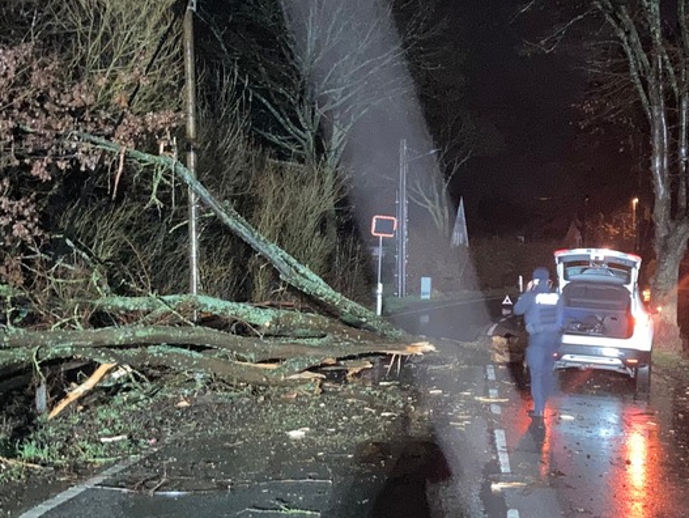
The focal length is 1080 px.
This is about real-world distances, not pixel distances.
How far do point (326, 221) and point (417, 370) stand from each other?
14.7 meters

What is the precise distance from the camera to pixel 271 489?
932cm

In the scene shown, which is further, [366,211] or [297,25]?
[366,211]

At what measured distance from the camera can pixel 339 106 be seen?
40.2 m

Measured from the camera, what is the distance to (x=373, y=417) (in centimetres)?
1348

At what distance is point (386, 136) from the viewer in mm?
49330

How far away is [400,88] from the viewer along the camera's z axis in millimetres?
43645

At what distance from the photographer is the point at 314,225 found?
2894 centimetres

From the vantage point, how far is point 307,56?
38.4 metres

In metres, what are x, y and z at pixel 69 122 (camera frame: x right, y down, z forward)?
(-3.78, -1.90, 15.25)

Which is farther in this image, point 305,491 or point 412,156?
point 412,156

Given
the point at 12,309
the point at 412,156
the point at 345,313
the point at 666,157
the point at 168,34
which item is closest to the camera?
the point at 12,309

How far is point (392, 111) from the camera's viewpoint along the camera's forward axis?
46.5 meters

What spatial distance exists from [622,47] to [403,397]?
1433 cm

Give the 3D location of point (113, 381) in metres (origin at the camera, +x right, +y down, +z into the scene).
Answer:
(-3.11, 1.64, 14.92)

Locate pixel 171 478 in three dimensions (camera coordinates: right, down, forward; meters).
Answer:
(-1.52, 1.94, 9.79)

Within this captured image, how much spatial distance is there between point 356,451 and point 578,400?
5.42 m

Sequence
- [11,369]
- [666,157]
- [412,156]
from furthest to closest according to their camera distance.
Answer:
[412,156]
[666,157]
[11,369]

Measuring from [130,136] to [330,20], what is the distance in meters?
23.4

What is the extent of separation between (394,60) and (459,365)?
24.2 m

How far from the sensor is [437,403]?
48.9 feet

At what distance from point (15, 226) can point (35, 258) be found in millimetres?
1525

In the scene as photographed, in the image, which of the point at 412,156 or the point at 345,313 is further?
the point at 412,156
